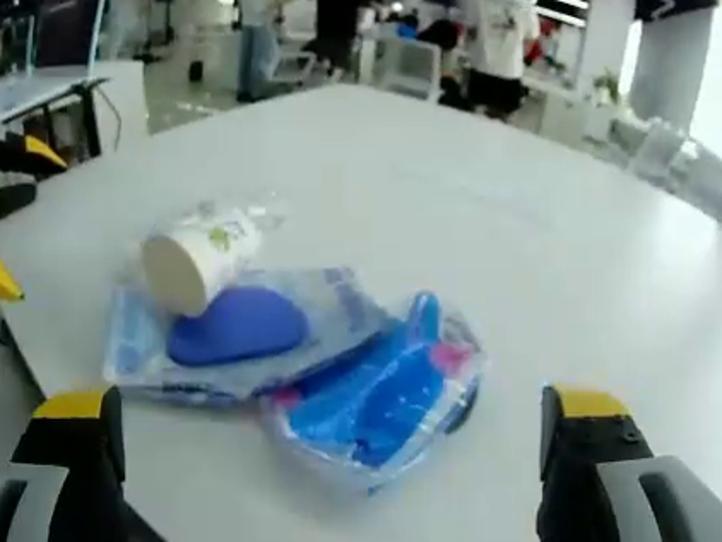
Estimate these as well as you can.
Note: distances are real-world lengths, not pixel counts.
**Compute the norm of the vector from pixel (346, 137) to pixel (43, 204).**
about 22.0 in

**Distance of pixel (173, 358) from the lens?**
about 9.4 in

**In this picture, how far from the camera is pixel (442, 11)?**
about 100.8 in

**Along the viewing direction, how far away is pixel (404, 176)?**
about 22.1 in

**Camera distance of pixel (378, 289)?**
about 13.7 in

